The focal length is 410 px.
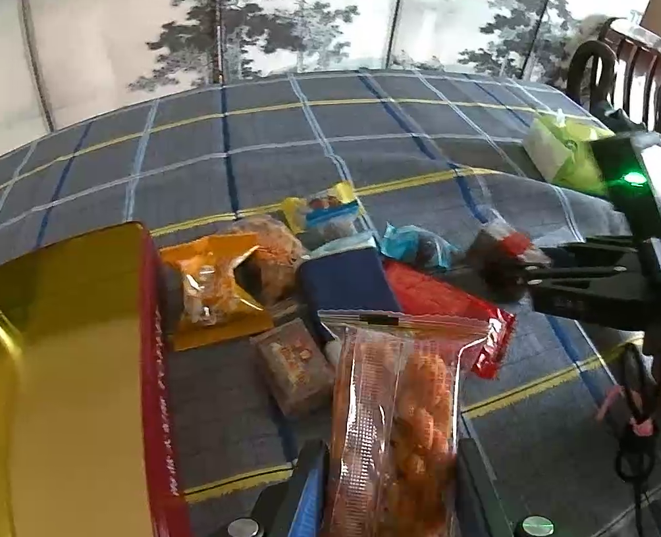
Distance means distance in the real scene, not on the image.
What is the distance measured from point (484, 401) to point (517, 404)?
2.3 centimetres

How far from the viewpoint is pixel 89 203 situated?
1.192 ft

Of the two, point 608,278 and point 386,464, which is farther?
point 608,278

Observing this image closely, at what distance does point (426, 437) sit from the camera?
9.7 centimetres

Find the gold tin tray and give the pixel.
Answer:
(31, 414)

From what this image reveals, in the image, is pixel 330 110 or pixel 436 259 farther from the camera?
pixel 330 110

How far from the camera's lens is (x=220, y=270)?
25.7 centimetres

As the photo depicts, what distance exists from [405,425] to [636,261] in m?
0.18

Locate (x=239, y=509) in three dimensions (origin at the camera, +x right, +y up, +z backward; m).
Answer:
(-0.051, -0.120, -0.179)

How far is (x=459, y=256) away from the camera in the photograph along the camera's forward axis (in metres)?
0.30

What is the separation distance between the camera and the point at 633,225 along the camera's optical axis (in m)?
0.16

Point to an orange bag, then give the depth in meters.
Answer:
(209, 289), 0.251 meters

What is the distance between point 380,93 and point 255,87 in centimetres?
17.9

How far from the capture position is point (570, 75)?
1.20 meters

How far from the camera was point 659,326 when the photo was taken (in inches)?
6.26

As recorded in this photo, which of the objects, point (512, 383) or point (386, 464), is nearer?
point (386, 464)

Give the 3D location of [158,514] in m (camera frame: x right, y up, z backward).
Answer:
(-0.080, -0.102, -0.143)

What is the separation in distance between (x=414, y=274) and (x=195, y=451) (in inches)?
7.25

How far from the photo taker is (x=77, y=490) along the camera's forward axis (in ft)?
0.59
